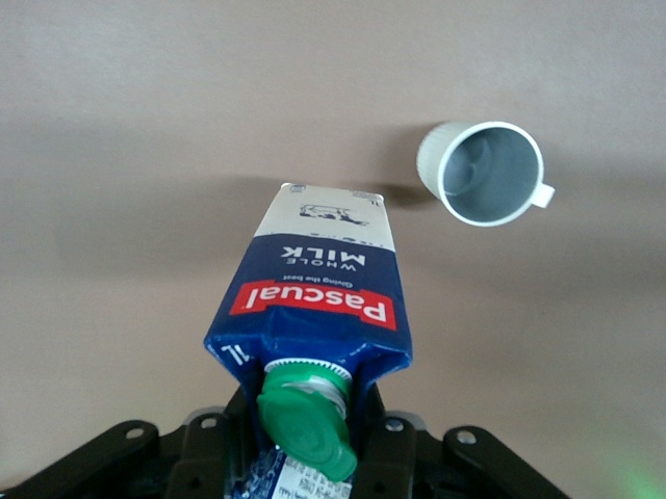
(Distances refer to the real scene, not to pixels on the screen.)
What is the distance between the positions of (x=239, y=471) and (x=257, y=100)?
0.34 meters

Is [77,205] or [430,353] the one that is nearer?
[77,205]

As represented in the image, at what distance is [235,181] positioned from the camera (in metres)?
0.41

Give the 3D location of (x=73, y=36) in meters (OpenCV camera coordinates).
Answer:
(-0.236, -0.195, 0.358)

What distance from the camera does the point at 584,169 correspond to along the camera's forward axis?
0.41 meters

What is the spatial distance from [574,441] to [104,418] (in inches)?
24.60

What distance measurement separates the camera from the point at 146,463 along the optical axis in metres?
0.10

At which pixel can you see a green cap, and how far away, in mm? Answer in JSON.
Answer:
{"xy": [308, 416], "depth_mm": 114}

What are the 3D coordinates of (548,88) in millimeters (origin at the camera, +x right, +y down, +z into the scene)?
(205, -159, 385)

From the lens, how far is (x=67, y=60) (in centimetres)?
36.5

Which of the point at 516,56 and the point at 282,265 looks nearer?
the point at 282,265

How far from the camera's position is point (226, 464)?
3.71 inches

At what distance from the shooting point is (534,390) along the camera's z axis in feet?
1.68

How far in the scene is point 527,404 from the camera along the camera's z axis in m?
0.52

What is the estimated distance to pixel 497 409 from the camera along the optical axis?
522mm

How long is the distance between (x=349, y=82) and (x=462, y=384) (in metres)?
0.38

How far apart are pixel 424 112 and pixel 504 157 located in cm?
8.7

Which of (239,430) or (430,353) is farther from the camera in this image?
(430,353)
